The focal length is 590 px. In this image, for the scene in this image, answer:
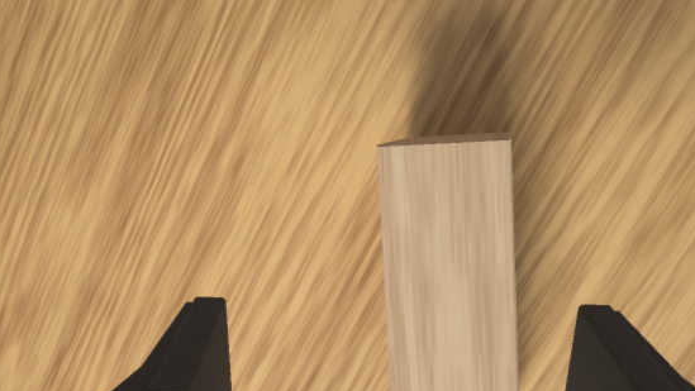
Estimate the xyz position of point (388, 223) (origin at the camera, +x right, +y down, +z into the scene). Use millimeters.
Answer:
(11, 7, 156)

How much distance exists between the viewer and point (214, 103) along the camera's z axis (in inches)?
8.65

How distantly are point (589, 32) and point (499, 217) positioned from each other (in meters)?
0.076

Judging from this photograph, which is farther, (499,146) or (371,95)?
(371,95)

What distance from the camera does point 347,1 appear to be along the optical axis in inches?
7.95

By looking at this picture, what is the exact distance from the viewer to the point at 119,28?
0.741ft

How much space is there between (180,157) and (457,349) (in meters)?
0.129

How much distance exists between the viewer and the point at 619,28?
0.182 meters

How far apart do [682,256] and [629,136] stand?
0.041 metres

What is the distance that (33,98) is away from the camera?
9.47 inches

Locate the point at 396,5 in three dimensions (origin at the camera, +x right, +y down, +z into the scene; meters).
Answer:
(0.016, -0.064, 0.198)

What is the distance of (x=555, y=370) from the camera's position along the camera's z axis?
0.657 ft

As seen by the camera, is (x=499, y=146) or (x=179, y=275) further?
(x=179, y=275)

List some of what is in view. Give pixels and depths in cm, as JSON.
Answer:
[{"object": "block", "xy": [450, 273], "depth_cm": 15.4}]

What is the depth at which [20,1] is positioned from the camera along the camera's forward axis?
0.236 m

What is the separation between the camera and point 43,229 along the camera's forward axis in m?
0.248

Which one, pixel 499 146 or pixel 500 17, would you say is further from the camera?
pixel 500 17

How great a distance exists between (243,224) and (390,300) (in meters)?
0.084
